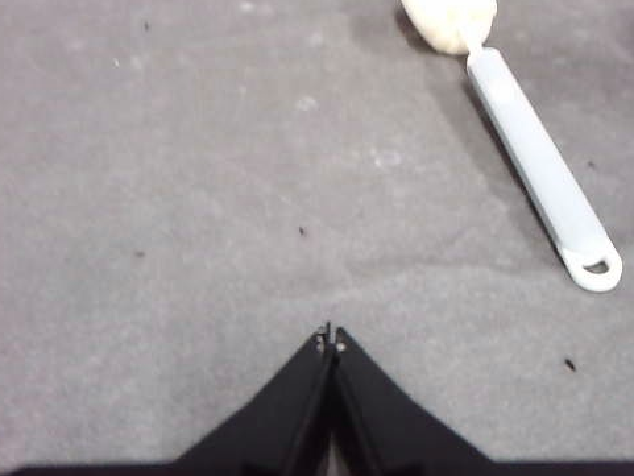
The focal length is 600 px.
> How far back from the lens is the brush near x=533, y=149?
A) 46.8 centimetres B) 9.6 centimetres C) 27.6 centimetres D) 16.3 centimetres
C
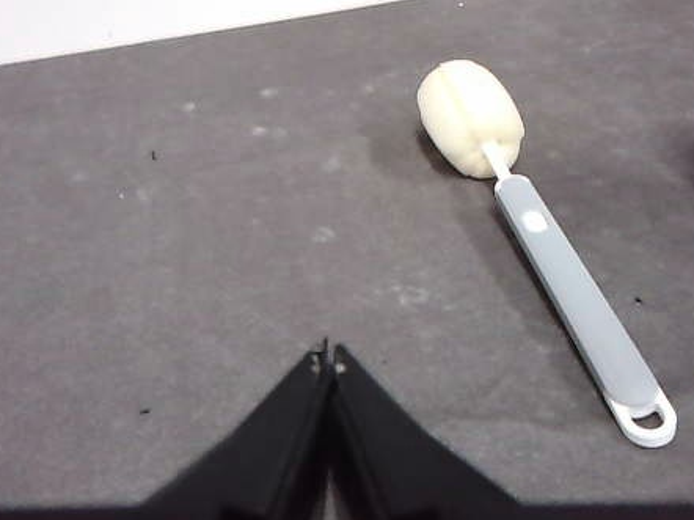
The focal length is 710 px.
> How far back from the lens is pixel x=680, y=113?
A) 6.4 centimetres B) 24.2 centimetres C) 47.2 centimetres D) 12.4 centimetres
C
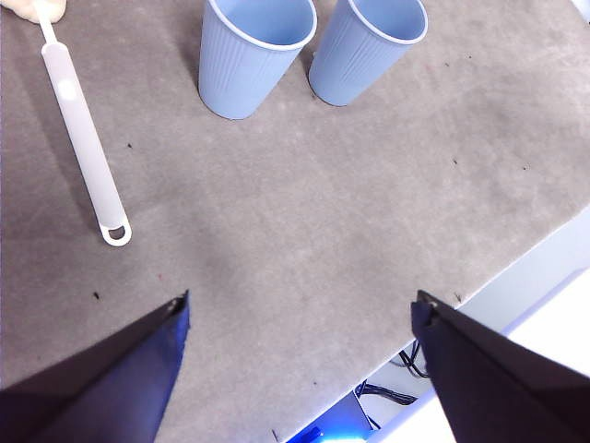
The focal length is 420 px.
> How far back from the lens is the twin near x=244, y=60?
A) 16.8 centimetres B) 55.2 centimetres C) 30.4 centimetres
C
